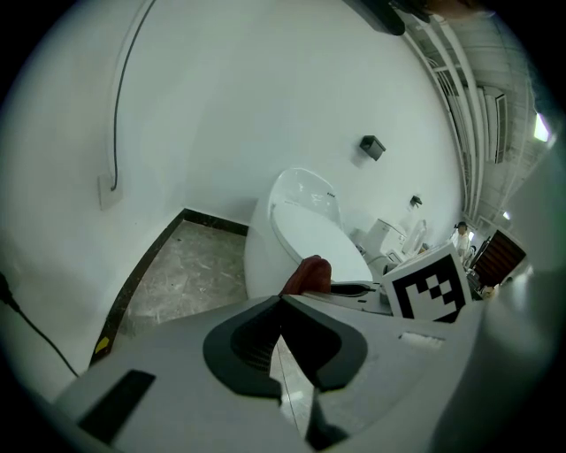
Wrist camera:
From the camera's viewpoint, the closer of the surface at (350, 122) and the toilet near (301, 231) is the toilet near (301, 231).
From the viewpoint of this photo, the cloth near (309, 273) is 19.2 cm away.
From the lens, the surface at (369, 241) is about 108.6 cm away.
The photo places the surface at (236, 150) at a depth of 72.8 cm.
